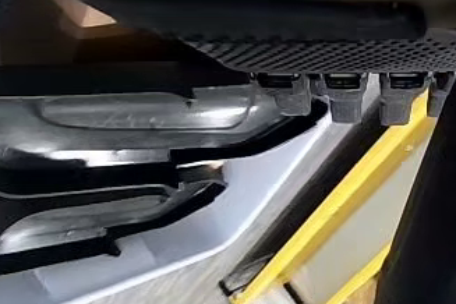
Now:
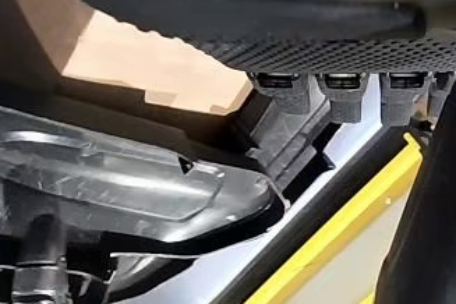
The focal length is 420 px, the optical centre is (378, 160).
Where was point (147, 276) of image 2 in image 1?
[159, 214]
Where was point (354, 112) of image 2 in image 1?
on the gripper
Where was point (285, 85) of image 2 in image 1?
on the gripper
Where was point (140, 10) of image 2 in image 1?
on the gripper
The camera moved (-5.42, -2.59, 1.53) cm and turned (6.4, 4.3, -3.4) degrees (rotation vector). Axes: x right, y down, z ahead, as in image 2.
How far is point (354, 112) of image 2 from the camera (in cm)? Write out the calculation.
In image 1: it moves with the camera, so can't triangulate
Depth by eye ~ 14.6 cm
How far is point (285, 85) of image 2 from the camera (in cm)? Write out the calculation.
In image 1: it moves with the camera, so can't triangulate
Depth by eye ~ 11.8 cm
